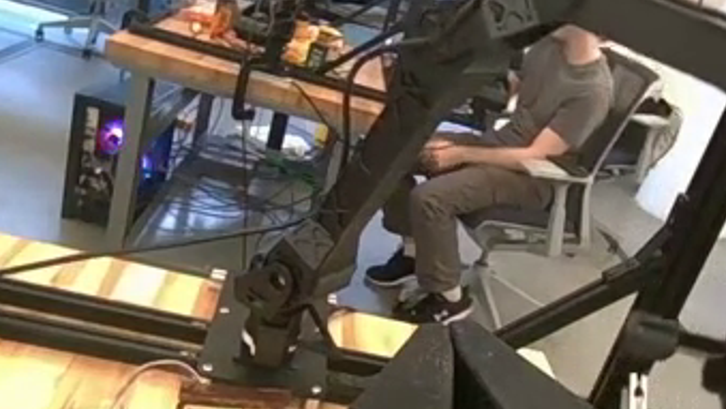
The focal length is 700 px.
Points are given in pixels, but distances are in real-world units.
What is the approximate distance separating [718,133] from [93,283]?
2.152 feet

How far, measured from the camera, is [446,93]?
526mm

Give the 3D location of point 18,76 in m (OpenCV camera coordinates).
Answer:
(-1.822, -0.678, 3.762)

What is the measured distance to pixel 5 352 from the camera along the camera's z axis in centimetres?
64.4

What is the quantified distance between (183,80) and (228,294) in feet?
3.672

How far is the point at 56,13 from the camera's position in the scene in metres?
4.250

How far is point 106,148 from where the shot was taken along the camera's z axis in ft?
8.008

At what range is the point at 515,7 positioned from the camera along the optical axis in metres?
0.484

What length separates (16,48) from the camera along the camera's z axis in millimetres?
4163

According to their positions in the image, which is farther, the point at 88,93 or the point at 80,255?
the point at 88,93

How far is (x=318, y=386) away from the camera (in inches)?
26.37

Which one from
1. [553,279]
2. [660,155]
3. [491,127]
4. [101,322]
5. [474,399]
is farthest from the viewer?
[660,155]

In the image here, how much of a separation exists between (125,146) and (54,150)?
1242mm

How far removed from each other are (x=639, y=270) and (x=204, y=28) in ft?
5.538

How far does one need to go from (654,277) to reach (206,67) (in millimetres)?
1365

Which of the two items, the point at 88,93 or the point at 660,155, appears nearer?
the point at 88,93

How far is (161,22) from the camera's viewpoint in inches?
79.91

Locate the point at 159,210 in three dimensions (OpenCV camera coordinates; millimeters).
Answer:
(-704, 24, 2441)

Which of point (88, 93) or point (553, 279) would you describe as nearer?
point (88, 93)

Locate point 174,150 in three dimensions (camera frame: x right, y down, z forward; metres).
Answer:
(-0.738, -0.208, 2.772)

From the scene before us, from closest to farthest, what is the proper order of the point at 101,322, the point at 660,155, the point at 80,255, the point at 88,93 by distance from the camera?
the point at 101,322 → the point at 80,255 → the point at 88,93 → the point at 660,155

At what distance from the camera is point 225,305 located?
75.4 cm

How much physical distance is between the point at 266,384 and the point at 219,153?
2.504 m
